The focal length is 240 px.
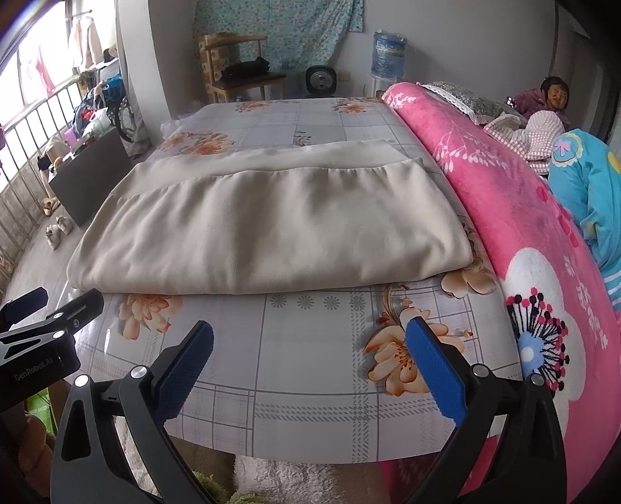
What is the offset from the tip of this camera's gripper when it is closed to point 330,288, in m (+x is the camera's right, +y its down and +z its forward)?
(0.020, -0.007, 0.091)

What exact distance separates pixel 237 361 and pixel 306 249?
4.73 inches

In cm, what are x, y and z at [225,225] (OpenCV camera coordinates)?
(-8.3, -3.2, 22.9)

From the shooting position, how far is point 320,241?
226mm

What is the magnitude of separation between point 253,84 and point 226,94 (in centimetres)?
17.0

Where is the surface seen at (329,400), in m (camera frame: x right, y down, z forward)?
(0.018, 0.115, 0.165)

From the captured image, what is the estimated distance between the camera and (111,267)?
0.698ft

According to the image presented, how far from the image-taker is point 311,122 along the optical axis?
0.47 m

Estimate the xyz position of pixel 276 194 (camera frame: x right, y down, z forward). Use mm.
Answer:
(-35, -70, 260)

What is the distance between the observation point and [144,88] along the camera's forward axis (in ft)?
3.57

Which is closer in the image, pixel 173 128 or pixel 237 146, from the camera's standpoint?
pixel 237 146

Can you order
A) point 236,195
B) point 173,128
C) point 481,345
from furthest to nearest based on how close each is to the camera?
point 173,128 → point 236,195 → point 481,345

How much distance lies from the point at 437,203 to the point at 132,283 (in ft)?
1.16

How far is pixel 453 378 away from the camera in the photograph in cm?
6.3

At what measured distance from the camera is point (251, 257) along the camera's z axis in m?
0.22

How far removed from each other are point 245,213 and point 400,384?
219 millimetres

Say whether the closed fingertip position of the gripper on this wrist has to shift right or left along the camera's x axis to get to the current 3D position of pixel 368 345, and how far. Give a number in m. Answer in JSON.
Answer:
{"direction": "right", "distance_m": 0.051}

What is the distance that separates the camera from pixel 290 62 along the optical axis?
143.0cm

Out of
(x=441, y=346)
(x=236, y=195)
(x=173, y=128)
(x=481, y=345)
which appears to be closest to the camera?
(x=441, y=346)

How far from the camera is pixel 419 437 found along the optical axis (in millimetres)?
136

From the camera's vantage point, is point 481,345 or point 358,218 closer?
point 481,345

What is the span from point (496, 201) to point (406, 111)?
42.6cm

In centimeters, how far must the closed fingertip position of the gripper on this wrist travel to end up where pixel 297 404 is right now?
8.9

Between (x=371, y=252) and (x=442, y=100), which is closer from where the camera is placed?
(x=371, y=252)

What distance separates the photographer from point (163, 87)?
3.666 feet

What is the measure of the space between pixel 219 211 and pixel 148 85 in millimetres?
1774

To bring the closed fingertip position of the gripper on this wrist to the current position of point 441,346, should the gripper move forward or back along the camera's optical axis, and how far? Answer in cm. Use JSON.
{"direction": "back", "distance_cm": 4.8}
